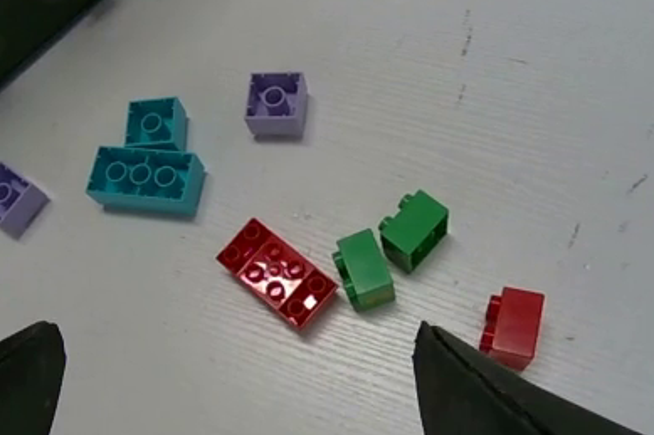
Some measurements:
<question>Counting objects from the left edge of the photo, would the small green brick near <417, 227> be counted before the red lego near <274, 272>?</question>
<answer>no</answer>
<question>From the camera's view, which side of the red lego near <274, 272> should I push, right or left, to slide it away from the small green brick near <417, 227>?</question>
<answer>right</answer>
